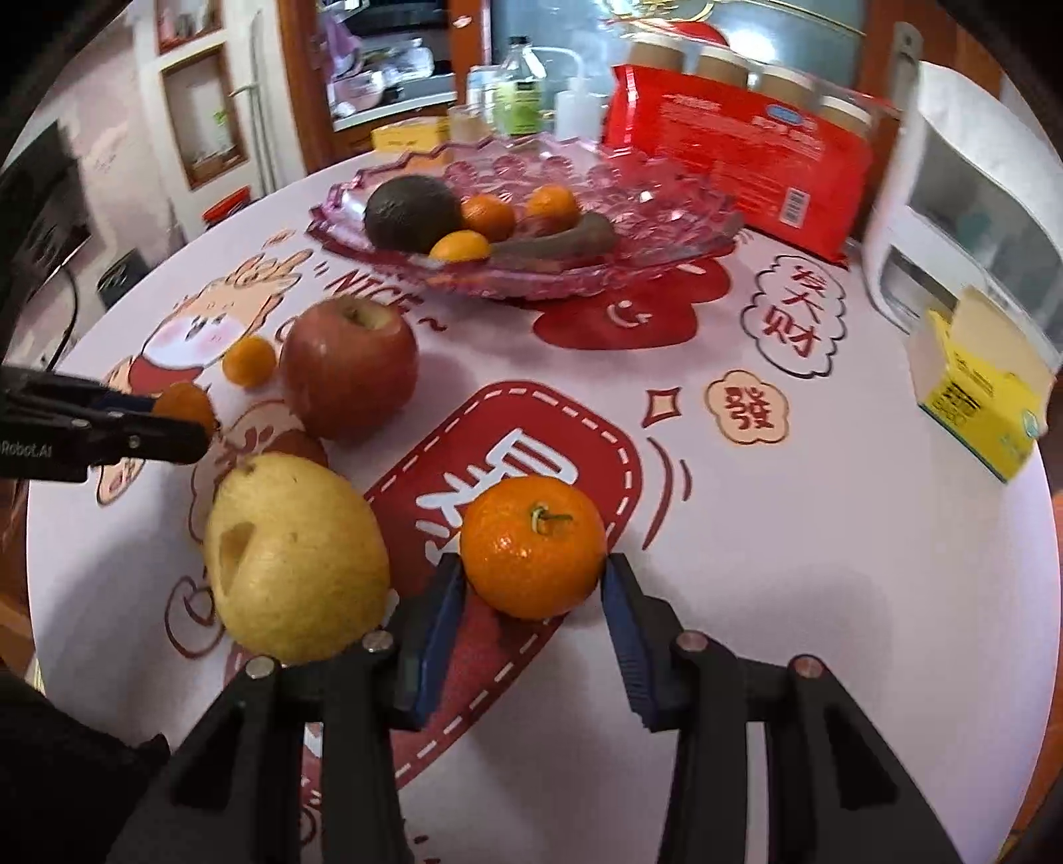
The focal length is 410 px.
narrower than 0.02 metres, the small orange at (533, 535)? No
